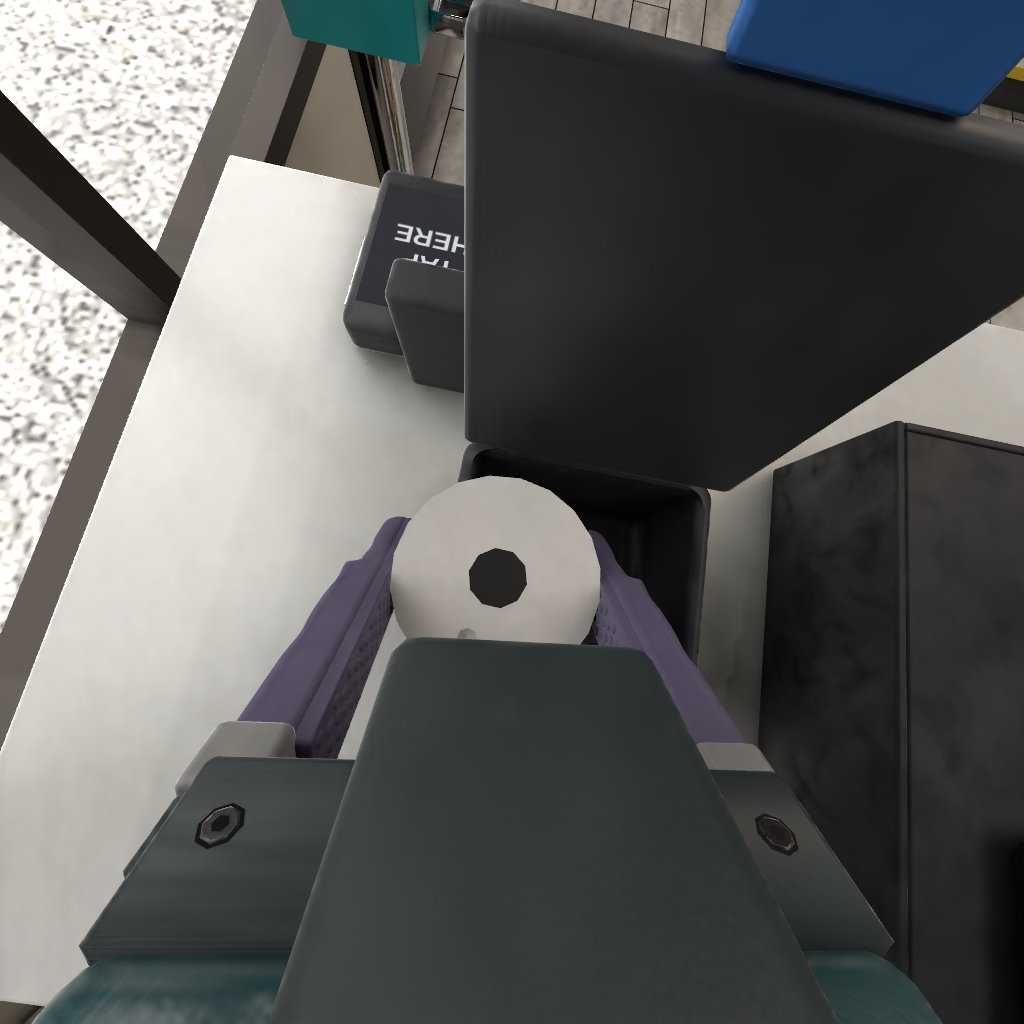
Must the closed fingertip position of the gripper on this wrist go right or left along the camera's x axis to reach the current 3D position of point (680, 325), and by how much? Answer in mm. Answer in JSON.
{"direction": "right", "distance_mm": 61}

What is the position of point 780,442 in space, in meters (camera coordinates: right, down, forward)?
(0.116, -0.030, 0.180)

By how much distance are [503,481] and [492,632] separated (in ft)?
0.15

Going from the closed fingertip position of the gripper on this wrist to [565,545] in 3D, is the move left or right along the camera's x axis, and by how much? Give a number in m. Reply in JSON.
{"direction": "right", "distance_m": 0.024}

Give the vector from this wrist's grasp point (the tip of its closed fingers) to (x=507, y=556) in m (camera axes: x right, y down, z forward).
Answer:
(0.006, 0.001, -0.041)

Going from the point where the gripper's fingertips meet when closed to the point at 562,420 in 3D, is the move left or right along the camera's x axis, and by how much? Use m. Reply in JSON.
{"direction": "right", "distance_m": 0.030}

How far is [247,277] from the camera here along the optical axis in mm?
355

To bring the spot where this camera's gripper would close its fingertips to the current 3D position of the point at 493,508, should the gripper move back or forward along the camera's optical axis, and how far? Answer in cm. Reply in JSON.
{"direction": "back", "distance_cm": 3.9}

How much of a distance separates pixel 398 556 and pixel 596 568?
0.06 m

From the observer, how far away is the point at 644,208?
102 millimetres

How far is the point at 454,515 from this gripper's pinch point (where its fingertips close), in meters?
0.04

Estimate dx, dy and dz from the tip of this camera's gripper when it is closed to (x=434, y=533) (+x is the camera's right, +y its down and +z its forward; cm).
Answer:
(-1.7, -0.6, -4.2)

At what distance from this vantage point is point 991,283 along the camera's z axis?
0.11 meters

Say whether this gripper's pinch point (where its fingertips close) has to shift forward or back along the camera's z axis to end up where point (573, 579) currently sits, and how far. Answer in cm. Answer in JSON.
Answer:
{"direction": "back", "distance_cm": 4.0}

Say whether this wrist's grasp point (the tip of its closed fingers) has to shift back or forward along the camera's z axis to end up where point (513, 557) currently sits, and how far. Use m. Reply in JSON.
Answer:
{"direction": "back", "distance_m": 0.041}

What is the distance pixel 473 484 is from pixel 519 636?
4.8cm

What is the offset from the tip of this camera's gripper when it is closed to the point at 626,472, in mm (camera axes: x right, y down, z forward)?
(70, -34, 59)

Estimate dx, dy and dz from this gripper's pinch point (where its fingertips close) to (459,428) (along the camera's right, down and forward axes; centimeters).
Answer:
(-3.7, -8.2, 17.8)

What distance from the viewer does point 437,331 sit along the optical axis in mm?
267

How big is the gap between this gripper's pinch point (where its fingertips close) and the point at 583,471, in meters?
0.10
